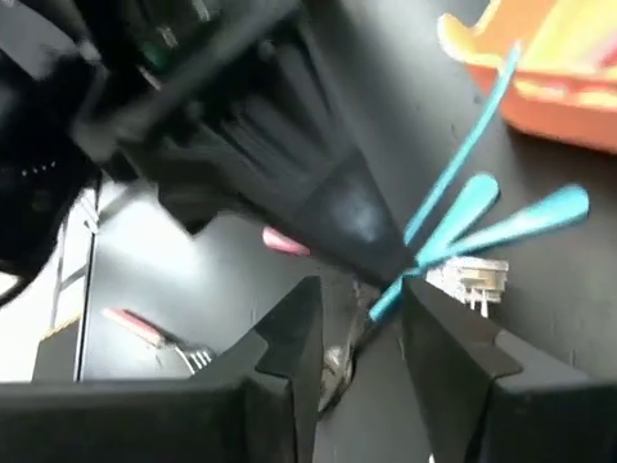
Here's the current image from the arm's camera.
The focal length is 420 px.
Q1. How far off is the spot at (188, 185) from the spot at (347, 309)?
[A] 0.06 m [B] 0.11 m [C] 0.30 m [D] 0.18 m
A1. D

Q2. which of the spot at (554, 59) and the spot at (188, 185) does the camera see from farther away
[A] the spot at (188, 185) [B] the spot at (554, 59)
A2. B

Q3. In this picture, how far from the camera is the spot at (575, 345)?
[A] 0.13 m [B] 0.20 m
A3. B

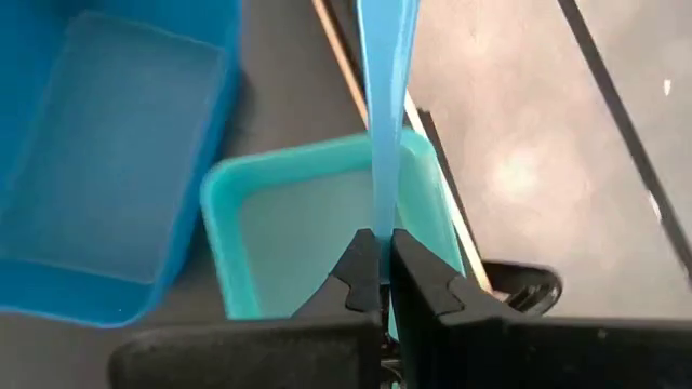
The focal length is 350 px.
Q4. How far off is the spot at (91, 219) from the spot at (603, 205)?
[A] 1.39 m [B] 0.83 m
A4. A

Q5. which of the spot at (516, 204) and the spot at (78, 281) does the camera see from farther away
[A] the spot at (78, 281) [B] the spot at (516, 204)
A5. B

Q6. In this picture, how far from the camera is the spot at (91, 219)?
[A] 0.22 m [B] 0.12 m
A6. A

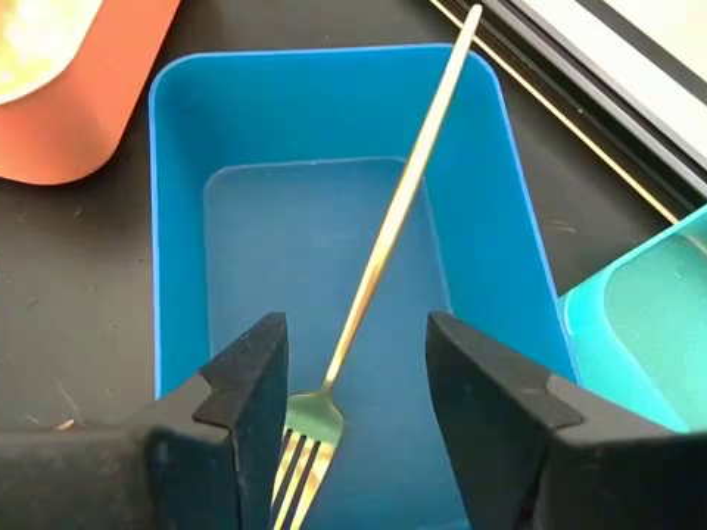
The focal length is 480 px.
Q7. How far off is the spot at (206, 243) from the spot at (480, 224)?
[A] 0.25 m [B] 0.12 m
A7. B

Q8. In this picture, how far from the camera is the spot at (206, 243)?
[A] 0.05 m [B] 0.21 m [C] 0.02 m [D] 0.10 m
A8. B

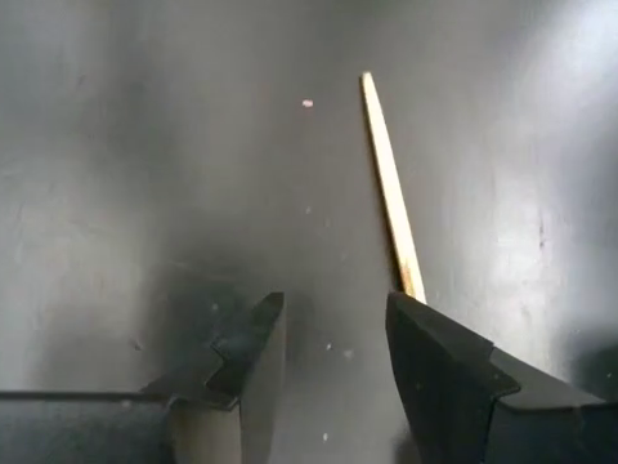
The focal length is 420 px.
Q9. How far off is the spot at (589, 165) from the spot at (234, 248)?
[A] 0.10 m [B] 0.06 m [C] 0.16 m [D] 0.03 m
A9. C

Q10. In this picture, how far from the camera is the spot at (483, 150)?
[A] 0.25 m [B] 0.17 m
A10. B

